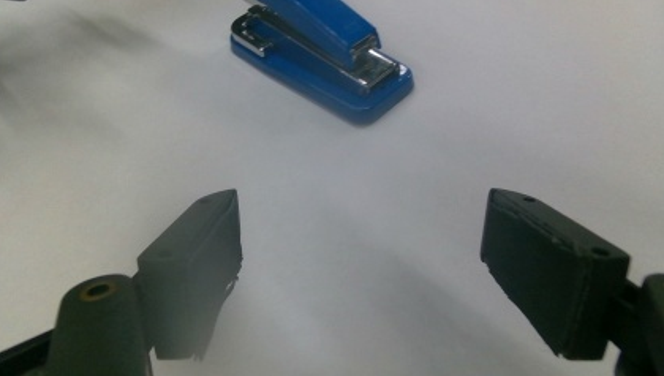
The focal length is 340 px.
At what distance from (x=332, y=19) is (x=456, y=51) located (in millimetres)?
86

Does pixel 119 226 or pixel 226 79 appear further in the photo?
pixel 226 79

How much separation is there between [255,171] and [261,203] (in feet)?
0.068

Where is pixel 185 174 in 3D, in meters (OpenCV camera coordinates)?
(-0.080, -0.007, 0.186)

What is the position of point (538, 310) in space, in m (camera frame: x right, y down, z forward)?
(0.046, 0.027, 0.076)

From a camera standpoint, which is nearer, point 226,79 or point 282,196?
point 282,196

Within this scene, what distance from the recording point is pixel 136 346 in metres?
0.051

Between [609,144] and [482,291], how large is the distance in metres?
0.103

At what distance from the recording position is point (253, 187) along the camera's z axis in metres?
0.177

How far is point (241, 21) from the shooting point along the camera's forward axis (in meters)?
0.237

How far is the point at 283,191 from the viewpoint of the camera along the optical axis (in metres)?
0.173

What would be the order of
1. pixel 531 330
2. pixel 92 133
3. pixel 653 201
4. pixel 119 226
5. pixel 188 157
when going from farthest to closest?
pixel 92 133 → pixel 188 157 → pixel 119 226 → pixel 653 201 → pixel 531 330

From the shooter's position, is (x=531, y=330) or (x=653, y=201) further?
(x=653, y=201)

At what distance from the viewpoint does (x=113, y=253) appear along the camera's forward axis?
0.164 metres

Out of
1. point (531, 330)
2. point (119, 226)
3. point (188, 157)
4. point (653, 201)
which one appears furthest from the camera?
point (188, 157)

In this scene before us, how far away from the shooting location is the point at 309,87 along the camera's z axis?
7.99 inches

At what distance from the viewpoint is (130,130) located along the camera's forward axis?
21.1cm

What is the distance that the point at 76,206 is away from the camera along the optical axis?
0.601ft

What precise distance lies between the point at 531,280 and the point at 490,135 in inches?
4.64

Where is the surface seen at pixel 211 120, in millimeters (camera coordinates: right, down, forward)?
(-73, -41, 208)

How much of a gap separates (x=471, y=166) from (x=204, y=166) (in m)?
0.140

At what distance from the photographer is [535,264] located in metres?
0.076

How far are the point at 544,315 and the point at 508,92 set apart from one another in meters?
0.154
